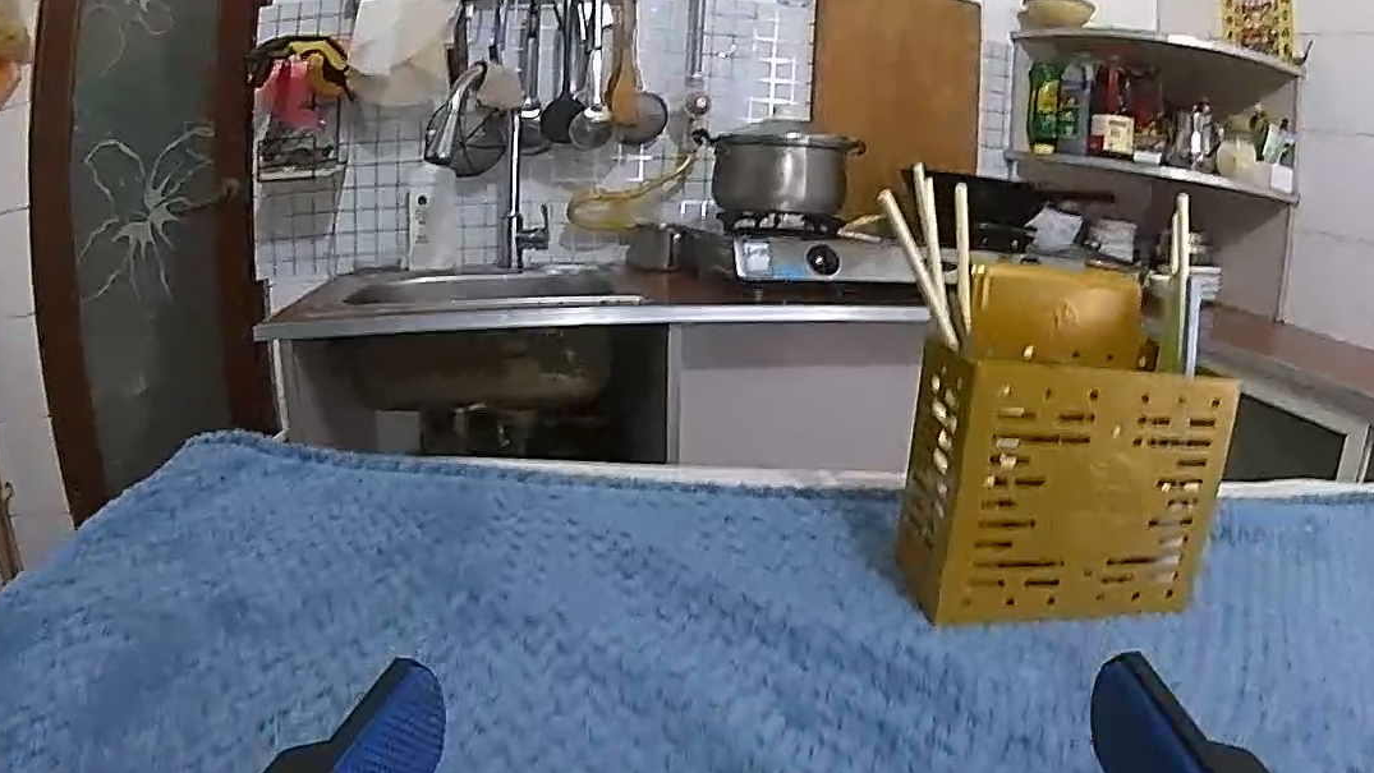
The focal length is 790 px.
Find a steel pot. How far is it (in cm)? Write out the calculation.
Location: (784, 175)
Opposite edges: (715, 165), (845, 169)
Apparent size = sqrt((845 - 715)^2 + (169 - 165)^2) = 130 px
True size: about 23.1 cm
Depth = focal length * true size / apparent size = 790 * 23.1 / 130 = 140.4 cm
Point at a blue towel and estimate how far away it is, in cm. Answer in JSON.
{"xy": [637, 718], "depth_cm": 28.9}
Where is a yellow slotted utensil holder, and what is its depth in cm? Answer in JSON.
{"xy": [1065, 495], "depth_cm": 35.1}
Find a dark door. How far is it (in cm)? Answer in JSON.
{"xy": [151, 143], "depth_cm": 125.1}
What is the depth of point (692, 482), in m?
0.508
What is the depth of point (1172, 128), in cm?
159.6
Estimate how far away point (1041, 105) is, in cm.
177.6
